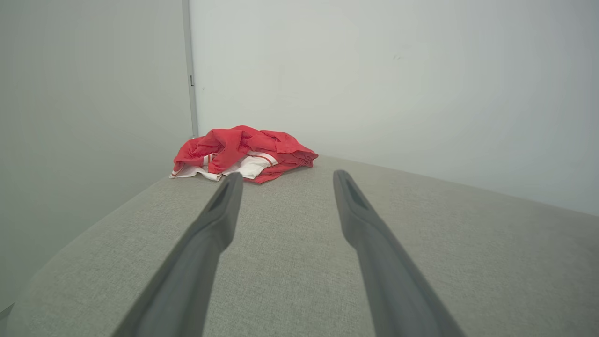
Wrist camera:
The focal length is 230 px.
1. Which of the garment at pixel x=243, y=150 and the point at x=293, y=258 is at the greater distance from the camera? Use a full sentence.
Of the garment at pixel x=243, y=150 and the point at x=293, y=258, the more distant from the viewpoint is the garment at pixel x=243, y=150.
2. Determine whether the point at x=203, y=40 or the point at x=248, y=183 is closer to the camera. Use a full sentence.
In this photo, of the point at x=203, y=40 and the point at x=248, y=183, the one closer to the camera is the point at x=248, y=183.
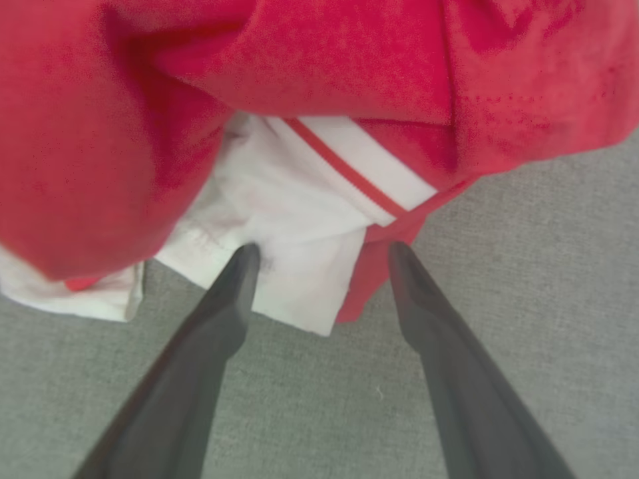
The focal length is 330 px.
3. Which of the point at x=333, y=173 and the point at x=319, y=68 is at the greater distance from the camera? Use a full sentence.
Of the point at x=333, y=173 and the point at x=319, y=68, the more distant from the viewpoint is the point at x=333, y=173.
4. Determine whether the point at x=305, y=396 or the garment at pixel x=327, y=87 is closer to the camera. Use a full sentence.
In this photo, of the point at x=305, y=396 and the garment at pixel x=327, y=87, the one closer to the camera is the garment at pixel x=327, y=87.
